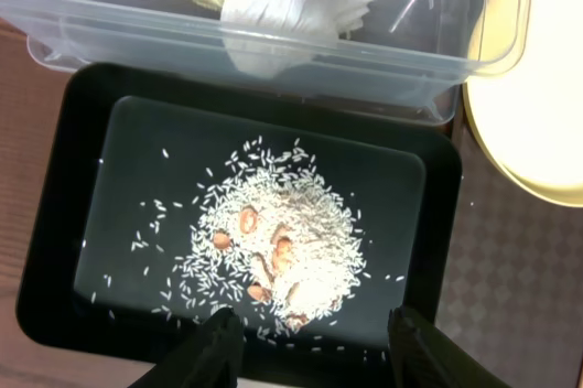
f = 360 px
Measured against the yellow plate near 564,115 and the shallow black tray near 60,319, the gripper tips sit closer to the shallow black tray.
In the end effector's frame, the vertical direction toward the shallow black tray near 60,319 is down.
